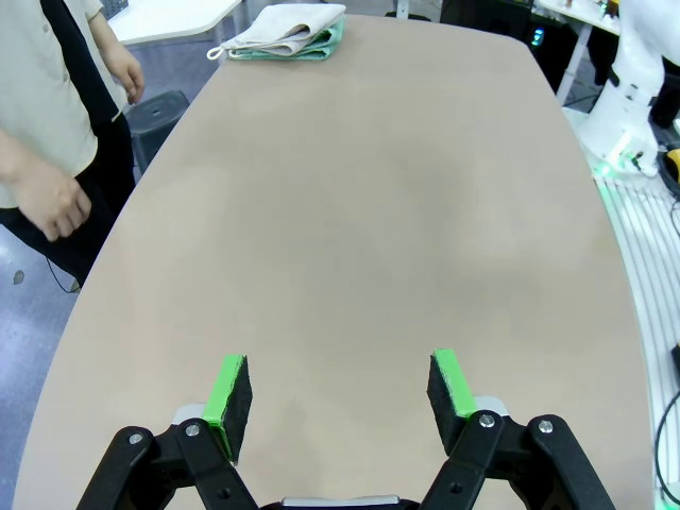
Q: Can you tell how far pixel x=421, y=146 is from the camera?
A: Approx. 46.9cm
Q: Tell me which of pixel x=524, y=22 and pixel x=460, y=204 is more distant from the lens.
A: Pixel x=524, y=22
Q: Estimate depth: pixel x=567, y=403.
A: Approx. 28.6cm
Q: Pixel x=532, y=226 to pixel x=491, y=417, how far?
A: Approx. 36.1cm
